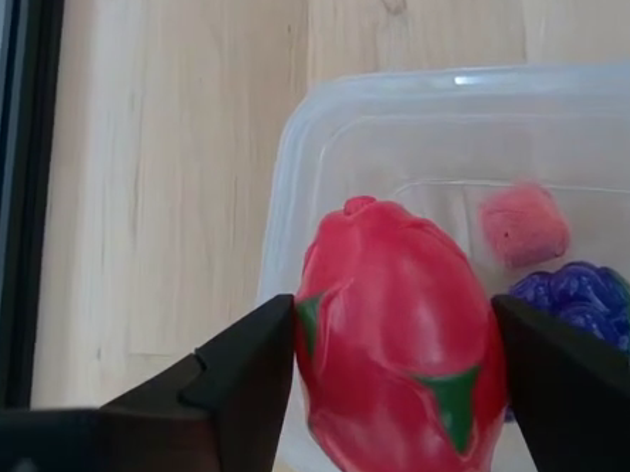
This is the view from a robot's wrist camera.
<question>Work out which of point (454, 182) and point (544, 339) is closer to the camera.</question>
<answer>Point (544, 339) is in front.</answer>
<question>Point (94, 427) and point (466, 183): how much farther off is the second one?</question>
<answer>By about 14 centimetres.</answer>
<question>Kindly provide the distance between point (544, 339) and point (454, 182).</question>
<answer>11 centimetres or so.</answer>
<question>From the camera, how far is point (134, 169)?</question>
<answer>I'd say 25 centimetres.</answer>
